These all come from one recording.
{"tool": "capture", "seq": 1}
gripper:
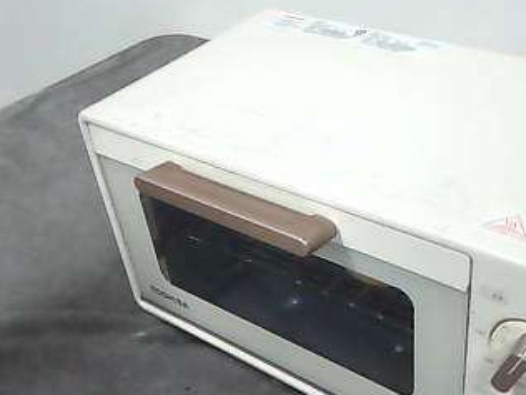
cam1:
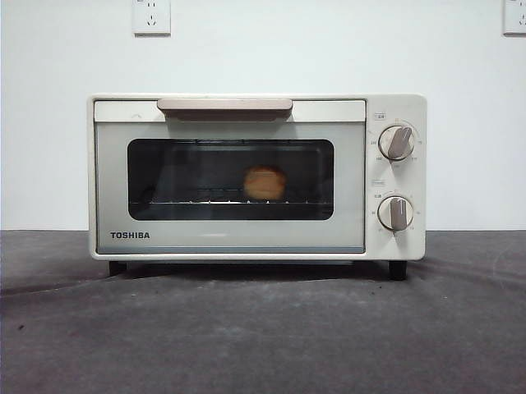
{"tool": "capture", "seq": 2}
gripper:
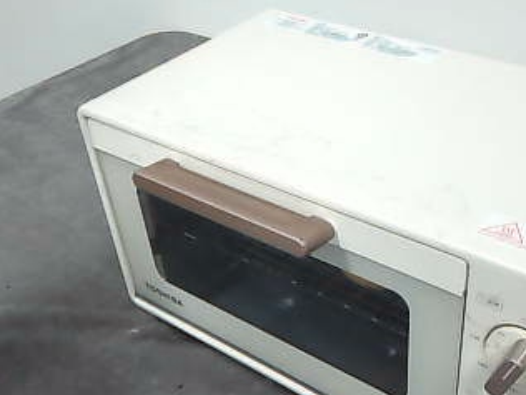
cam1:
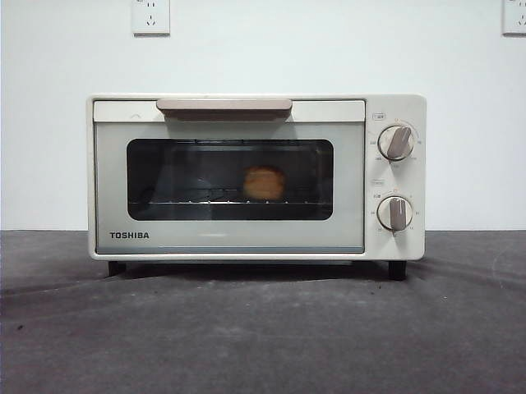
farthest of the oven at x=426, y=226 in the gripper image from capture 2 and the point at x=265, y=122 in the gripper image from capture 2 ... point at x=265, y=122 in the gripper image from capture 2
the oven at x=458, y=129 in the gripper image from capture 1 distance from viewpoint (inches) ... 17.7
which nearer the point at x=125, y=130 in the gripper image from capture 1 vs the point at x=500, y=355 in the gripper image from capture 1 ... point at x=500, y=355 in the gripper image from capture 1
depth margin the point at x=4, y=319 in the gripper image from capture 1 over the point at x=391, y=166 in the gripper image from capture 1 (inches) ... 9.6
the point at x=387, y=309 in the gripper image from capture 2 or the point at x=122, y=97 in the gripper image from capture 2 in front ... point at x=387, y=309 in the gripper image from capture 2
